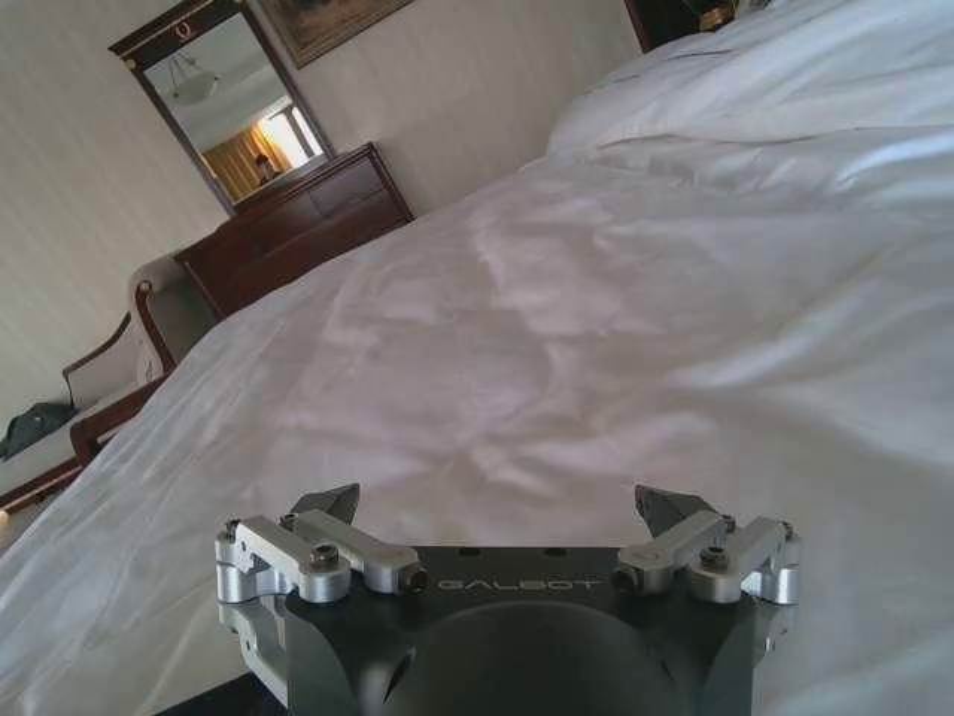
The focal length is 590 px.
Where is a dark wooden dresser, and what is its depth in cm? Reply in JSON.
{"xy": [336, 208], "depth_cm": 294.4}
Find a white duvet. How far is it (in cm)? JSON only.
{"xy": [701, 302], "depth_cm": 42.4}
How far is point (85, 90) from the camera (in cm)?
303.9
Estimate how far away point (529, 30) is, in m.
3.167
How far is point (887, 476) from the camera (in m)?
0.226
